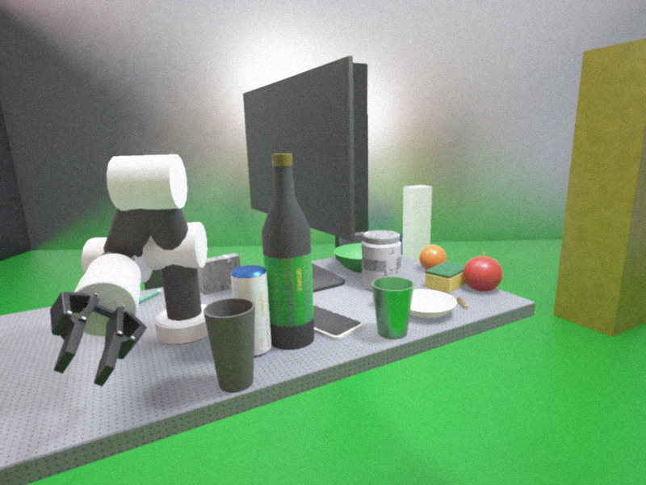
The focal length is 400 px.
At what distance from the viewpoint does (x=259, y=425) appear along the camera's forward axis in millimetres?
1496

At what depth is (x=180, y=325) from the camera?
65.5cm

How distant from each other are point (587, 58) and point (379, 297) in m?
2.07

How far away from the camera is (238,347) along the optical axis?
1.674 ft

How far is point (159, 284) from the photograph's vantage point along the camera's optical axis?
273.5 cm

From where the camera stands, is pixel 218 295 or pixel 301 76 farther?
pixel 218 295

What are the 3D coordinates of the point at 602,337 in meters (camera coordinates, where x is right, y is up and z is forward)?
(1.438, -0.488, 2.066)

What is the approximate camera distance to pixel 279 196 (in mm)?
600

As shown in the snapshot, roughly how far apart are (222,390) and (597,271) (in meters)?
2.20

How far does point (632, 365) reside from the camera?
1.81m

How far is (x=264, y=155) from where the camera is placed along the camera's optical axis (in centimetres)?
100.6

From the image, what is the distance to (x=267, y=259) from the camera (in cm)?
61.1

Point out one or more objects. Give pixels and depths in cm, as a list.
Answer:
- cup (232, 341): 50.5 cm
- jar (379, 256): 83.8 cm
- box (217, 273): 89.1 cm

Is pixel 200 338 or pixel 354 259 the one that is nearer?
pixel 200 338

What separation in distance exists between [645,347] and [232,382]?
7.326 feet

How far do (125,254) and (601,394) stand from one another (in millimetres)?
1834

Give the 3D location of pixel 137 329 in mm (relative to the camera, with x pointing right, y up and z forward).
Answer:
(-222, -104, 482)

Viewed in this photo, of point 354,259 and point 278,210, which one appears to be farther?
point 354,259
